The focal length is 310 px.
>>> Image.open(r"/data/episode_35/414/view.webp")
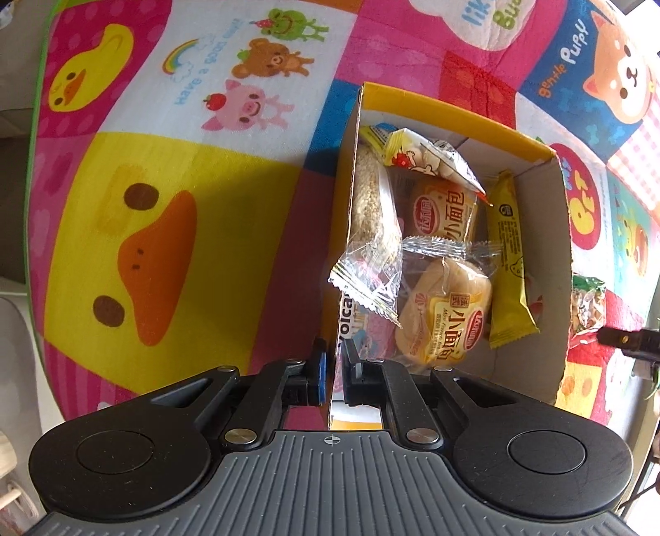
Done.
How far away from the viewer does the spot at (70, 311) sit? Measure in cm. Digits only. 18.0
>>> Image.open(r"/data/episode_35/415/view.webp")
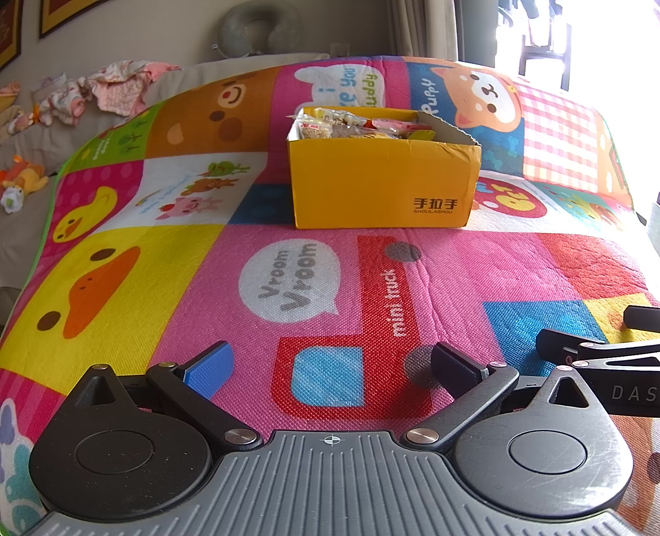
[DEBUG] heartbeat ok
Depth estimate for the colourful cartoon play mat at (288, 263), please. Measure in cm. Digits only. 22.5
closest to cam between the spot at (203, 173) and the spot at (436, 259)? spot at (436, 259)
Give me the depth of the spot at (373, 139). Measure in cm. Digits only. 21.7
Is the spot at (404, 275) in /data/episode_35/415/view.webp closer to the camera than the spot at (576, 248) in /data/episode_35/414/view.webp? yes
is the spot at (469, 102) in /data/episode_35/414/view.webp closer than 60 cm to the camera yes
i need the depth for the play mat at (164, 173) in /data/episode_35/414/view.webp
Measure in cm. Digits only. 20.3
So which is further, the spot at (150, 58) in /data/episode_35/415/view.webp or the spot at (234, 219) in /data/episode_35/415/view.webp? spot at (150, 58) in /data/episode_35/415/view.webp
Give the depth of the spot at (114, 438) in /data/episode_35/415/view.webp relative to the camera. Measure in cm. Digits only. 5.0
